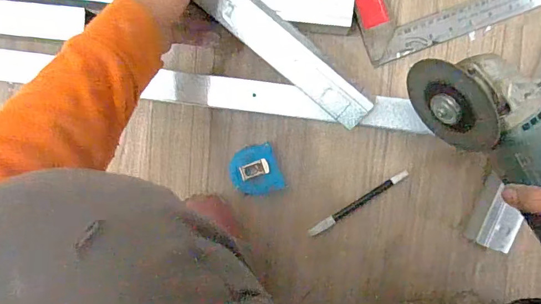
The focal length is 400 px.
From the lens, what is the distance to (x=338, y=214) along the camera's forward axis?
0.503m

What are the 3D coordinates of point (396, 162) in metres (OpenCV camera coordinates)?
(0.157, 0.013, 0.497)

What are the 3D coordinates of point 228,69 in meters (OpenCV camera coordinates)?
(-0.053, -0.103, 0.499)

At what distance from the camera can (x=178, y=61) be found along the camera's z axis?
19.57 inches

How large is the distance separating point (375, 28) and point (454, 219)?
256 millimetres

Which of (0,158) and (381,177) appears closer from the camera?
(0,158)

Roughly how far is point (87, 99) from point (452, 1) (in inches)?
16.80

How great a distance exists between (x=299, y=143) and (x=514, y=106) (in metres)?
0.242

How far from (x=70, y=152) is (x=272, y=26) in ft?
0.776

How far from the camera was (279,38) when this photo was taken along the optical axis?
1.375 ft

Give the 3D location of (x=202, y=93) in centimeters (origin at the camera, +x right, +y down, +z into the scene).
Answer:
(-8.0, -6.9, 46.9)

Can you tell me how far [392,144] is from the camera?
0.496 m

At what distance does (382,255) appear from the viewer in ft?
1.676

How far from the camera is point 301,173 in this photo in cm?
50.6

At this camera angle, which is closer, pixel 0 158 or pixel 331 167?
pixel 0 158

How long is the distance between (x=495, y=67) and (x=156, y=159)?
385 millimetres

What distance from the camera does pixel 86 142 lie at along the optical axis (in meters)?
0.293

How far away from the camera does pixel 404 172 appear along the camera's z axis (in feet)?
1.606

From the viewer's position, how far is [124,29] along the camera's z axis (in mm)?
318

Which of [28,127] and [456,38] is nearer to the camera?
[28,127]

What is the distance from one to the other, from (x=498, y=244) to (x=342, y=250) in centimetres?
17.9
